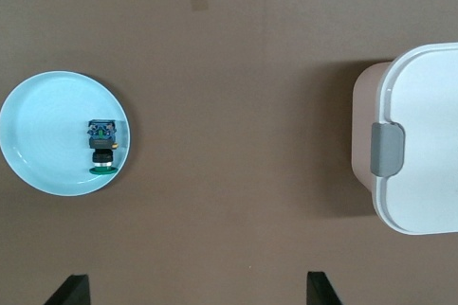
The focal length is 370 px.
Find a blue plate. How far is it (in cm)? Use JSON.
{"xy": [46, 113], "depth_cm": 53.5}
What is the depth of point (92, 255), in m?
0.590
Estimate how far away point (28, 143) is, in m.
0.541
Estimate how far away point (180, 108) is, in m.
0.552
